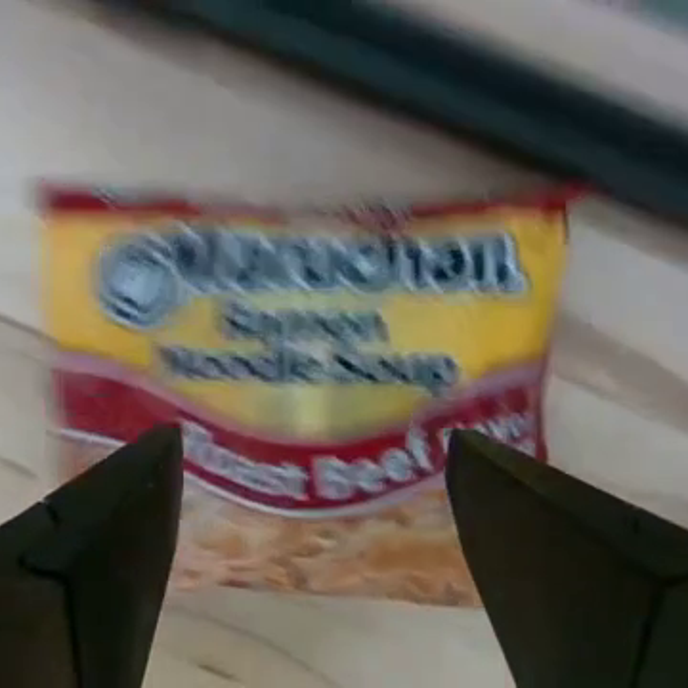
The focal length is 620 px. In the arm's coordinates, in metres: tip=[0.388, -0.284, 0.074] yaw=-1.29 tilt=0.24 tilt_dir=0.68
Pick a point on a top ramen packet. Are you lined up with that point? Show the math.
Top ramen packet: at (325, 333)
Spot straight below the gripper: (321, 407)
Offset right in the image: about 0.001 m
Offset up in the image: about 0.016 m
Image right, in the arm's axes = (cos(yaw), sin(yaw)) = (cos(-1.29), sin(-1.29)) = (0.277, -0.961)
Image up, in the arm's axes = (-sin(yaw), cos(yaw)) = (0.961, 0.277)
Move = offset right * image right + offset up * image up = 0.001 * (0.277, -0.961) + 0.016 * (0.961, 0.277) = (0.016, 0.003) m
Target = tip + move = (0.388, -0.284) + (0.016, 0.003) = (0.404, -0.281) m
Length of the move = sqrt(0.016^2 + 0.003^2) = 0.016 m
Lined up (within 0.02 m)? 0.016 < 0.02, so yes
